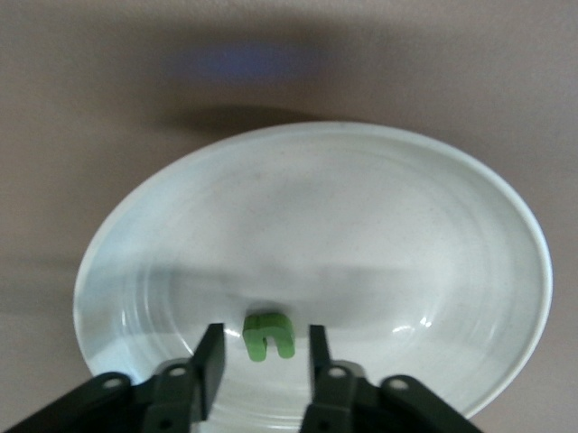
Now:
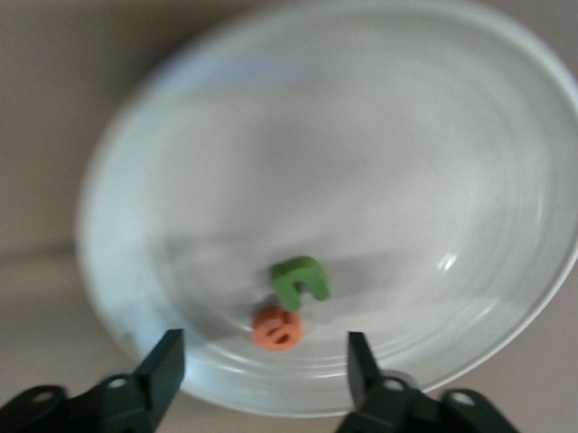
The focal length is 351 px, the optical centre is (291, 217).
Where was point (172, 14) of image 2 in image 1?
[227, 86]
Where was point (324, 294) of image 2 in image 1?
[289, 353]
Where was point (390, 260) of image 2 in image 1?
[356, 335]
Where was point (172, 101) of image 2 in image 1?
[205, 162]
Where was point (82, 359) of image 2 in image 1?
[35, 355]
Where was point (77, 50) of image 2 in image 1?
[131, 91]
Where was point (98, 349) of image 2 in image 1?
[55, 349]
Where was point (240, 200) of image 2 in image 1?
[237, 253]
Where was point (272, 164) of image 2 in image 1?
[275, 230]
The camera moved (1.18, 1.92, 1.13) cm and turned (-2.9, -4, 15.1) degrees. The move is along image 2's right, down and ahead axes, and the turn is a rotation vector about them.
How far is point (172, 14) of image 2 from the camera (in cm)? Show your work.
Same point in image 1: (227, 86)
Lens distortion: small
With the camera's turn undone = (227, 86) rotated by (2.9, 4, -15.1) degrees = (217, 86)
Parallax in y = 86 - 14 = 72 px
Pixels from centre = 86 - 217 = -131 px
Depth = (focal length · move down - pixels from centre · move ahead) / parallax = (351 · 1.92 - (-131) · 1.13) / 72 = (673.92 - (-148.03)) / 72 = 821.95 / 72 = 11.4 cm
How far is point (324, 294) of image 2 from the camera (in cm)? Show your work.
Same point in image 1: (289, 353)
Lens distortion: small
With the camera's turn undone = (289, 353) rotated by (2.9, 4, -15.1) degrees = (346, 327)
Parallax in y = 327 - 294 = 33 px
Pixels from centre = 327 - 217 = 110 px
Depth = (focal length · move down - pixels from centre · move ahead) / parallax = (351 · 1.92 - 110 · 1.13) / 33 = (673.92 - 124.3) / 33 = 549.62 / 33 = 16.7 cm
